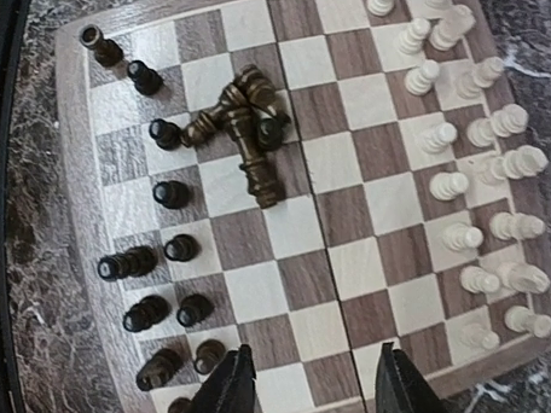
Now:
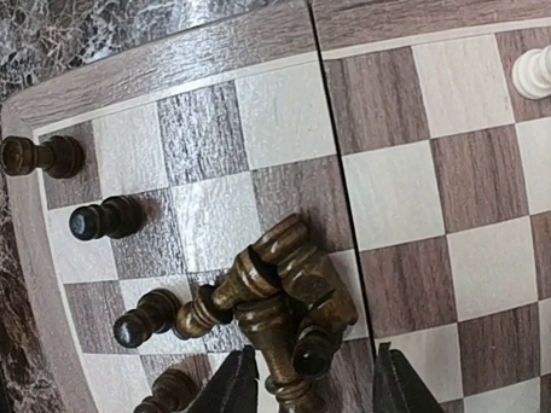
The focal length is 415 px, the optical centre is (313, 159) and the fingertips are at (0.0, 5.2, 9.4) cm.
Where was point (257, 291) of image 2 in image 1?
[236, 100]
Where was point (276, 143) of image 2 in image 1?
[243, 38]
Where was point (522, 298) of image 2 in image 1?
[387, 117]
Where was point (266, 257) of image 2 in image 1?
[240, 83]
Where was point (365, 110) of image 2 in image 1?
[290, 21]
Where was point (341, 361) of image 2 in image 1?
[284, 159]
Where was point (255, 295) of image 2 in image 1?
[234, 103]
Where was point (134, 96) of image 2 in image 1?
[158, 18]
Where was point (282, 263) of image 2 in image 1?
[248, 86]
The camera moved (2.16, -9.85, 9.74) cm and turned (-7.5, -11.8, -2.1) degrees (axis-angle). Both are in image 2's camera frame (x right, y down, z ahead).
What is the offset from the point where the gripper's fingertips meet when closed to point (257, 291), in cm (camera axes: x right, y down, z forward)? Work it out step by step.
Match in image 1: (236, 100)
Lens distortion: small
Without the rotation = (236, 100) rotated by (7.5, 11.8, 2.1) degrees = (325, 43)
Disparity in y = 43 - 291 = -248 px
Pixels from centre = 43 - 159 = -116 px
Depth = (focal length * move down - pixels from centre * move ahead) / disparity = (415 * (-9.85) - (-116) * 9.74) / (-248) = (-4087.75 - (-1129.84)) / (-248) = -2957.91 / (-248) = 11.9 cm
Right of the camera: about -1.7 cm
Down from the camera: about 4.0 cm
Offset = (right, down, depth) - fingertips = (-1.7, 4.0, 11.9) - (0.0, 5.2, 9.4) = (-1.7, -1.2, 2.5) cm
Between the fingers? no
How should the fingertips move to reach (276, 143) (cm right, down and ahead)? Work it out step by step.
Match in image 1: (243, 38)
Lens distortion: small
Without the rotation = (243, 38) rotated by (7.5, 11.8, 2.1) degrees = (334, -23)
Disparity in y = -23 - 143 = -166 px
Pixels from centre = -23 - 159 = -182 px
Depth = (focal length * move down - pixels from centre * move ahead) / disparity = (415 * (-9.85) - (-182) * 9.74) / (-166) = (-4087.75 - (-1772.68)) / (-166) = -2315.07 / (-166) = 13.9 cm
Right of the camera = (x - centre x) * depth / focal length = (276 - 313) * 13.9 / 415 = -1.2 cm
Down from the camera = (y - centre y) * depth / focal length = (143 - 159) * 13.9 / 415 = -0.5 cm
Offset = (right, down, depth) - fingertips = (-1.2, -0.5, 13.9) - (0.0, 5.2, 9.4) = (-1.2, -5.7, 4.5) cm
Between the fingers? no
